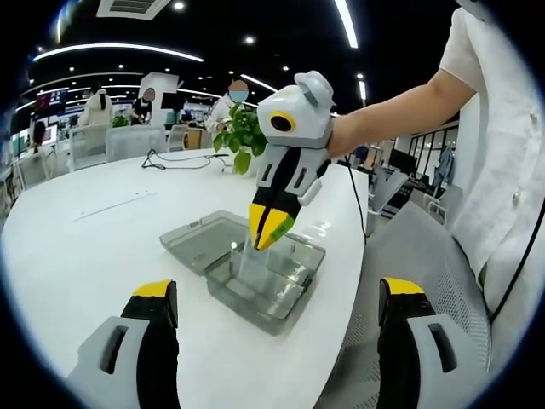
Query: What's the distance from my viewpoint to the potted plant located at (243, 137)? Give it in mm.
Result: 658 mm.
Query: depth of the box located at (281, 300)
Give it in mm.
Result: 226 mm.
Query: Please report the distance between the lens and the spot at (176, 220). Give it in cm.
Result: 35.5 cm.
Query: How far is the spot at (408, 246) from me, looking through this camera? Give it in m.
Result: 0.252 m.
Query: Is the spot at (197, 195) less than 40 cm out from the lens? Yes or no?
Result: No.
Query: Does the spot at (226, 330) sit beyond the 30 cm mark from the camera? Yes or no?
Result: No.
